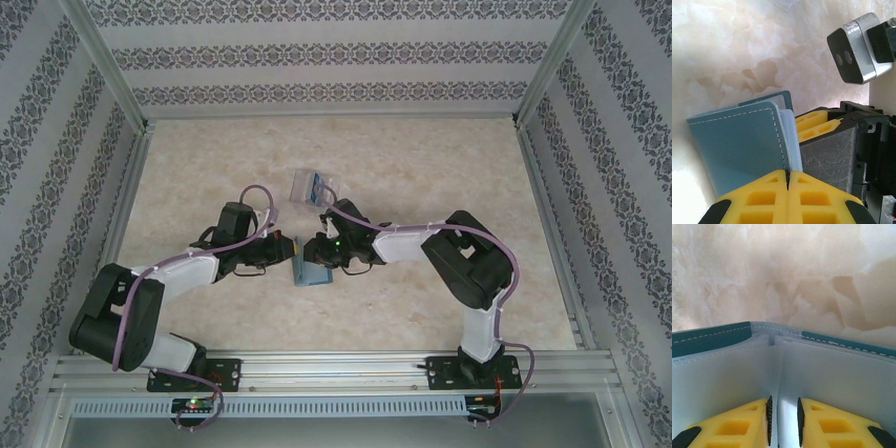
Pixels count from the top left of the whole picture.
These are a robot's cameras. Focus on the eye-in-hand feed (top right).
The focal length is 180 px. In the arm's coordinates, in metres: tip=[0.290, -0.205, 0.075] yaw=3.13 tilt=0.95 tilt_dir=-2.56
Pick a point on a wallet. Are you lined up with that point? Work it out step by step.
Wallet: at (737, 144)
Where the gripper would land if it went straight down: (723, 160)
Offset right in the picture ≈ -0.015 m, ignoring height (the point only appears right of the landing spot because of the viewpoint)
Offset up in the picture ≈ 0.017 m
Picture right, in the arm's axes = (cos(yaw), sin(yaw)) = (cos(3.13), sin(3.13)) = (-1.000, 0.012)
Picture up, in the arm's axes = (-sin(yaw), cos(yaw)) = (-0.012, -1.000)
Move = offset right × picture right + offset up × picture up = -0.015 × (-1.000, 0.012) + 0.017 × (-0.012, -1.000) = (0.015, -0.017) m
Goal = tip + move = (0.290, -0.205) + (0.015, -0.017) = (0.305, -0.222) m
Distance to move = √(0.015² + (-0.017)²) = 0.023 m
Lined up (within 0.02 m)? 0.023 ≥ 0.02, so no
